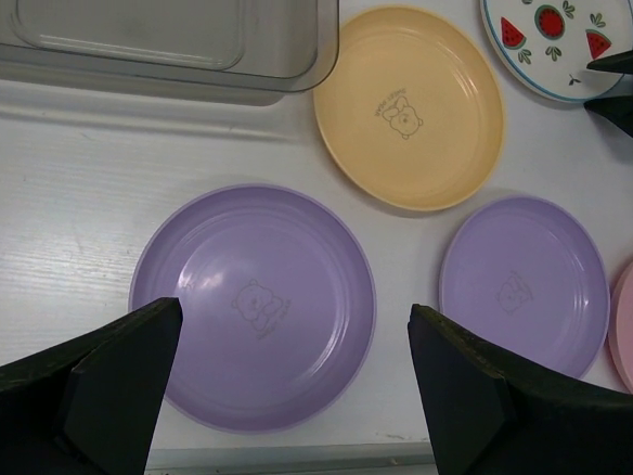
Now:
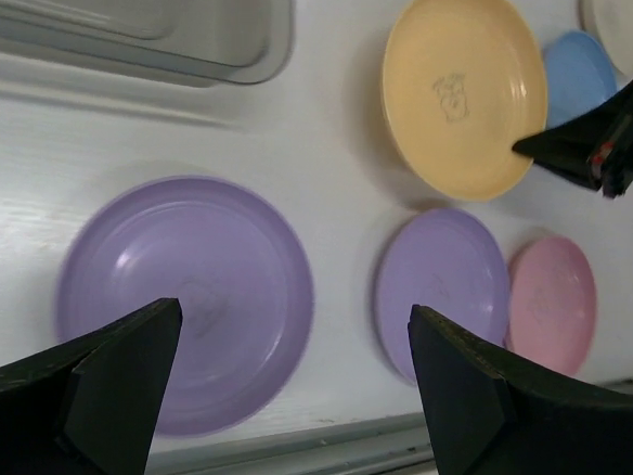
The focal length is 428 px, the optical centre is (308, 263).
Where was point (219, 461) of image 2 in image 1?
[281, 467]
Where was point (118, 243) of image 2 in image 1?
[185, 252]
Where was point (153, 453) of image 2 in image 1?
[216, 451]
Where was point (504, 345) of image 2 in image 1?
[616, 369]
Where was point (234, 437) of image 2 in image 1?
[296, 443]
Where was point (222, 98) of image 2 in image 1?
[283, 114]
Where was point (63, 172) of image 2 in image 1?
[143, 187]
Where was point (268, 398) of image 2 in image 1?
[328, 404]
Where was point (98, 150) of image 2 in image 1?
[172, 166]
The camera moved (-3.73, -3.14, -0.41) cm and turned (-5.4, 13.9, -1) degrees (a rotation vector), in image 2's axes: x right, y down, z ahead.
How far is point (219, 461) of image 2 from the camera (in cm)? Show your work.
In image 1: (281, 467)
Lens distortion: small
With the camera's turn undone = (281, 467) rotated by (5.4, -13.9, 1) degrees = (173, 426)
Parallax in x = 173 - 219 = -46 px
Pixels from centre = 173 - 308 = -135 px
Depth = (focal length * move right - pixels from centre * move ahead) / parallax = (428 * (-3.73) - (-135) * (-0.41)) / (-46) = (-1596.44 - 55.35) / (-46) = -1651.79 / (-46) = 35.9 cm
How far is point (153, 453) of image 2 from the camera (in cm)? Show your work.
In image 1: (216, 451)
Lens distortion: small
With the camera's turn undone = (216, 451) rotated by (5.4, -13.9, 1) degrees = (102, 416)
Parallax in x = 102 - 153 = -51 px
Pixels from centre = 102 - 308 = -206 px
Depth = (focal length * move right - pixels from centre * move ahead) / parallax = (428 * (-3.73) - (-206) * (-0.41)) / (-51) = (-1596.44 - 84.46) / (-51) = -1680.9 / (-51) = 33.0 cm
